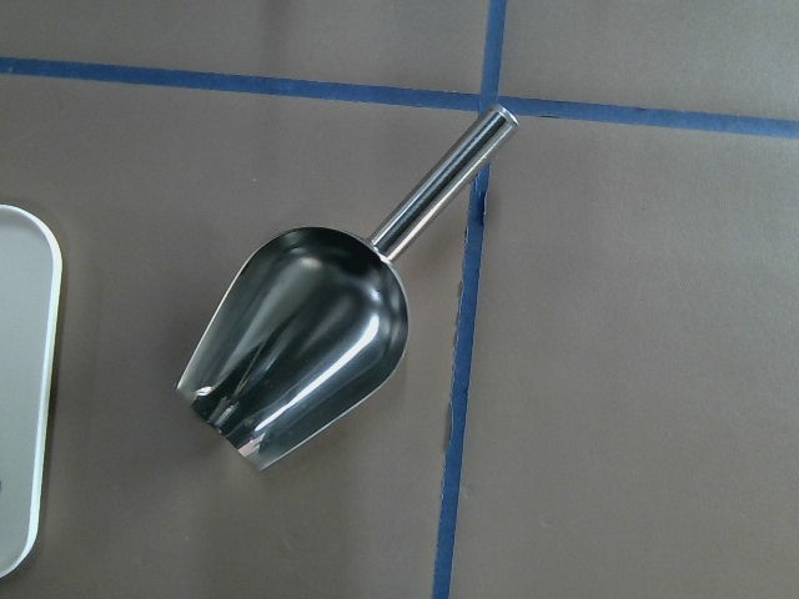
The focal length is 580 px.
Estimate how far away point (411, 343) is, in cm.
34.2
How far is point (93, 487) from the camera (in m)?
0.347
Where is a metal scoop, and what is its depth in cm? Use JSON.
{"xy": [306, 333], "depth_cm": 31.6}
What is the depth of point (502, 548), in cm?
34.0
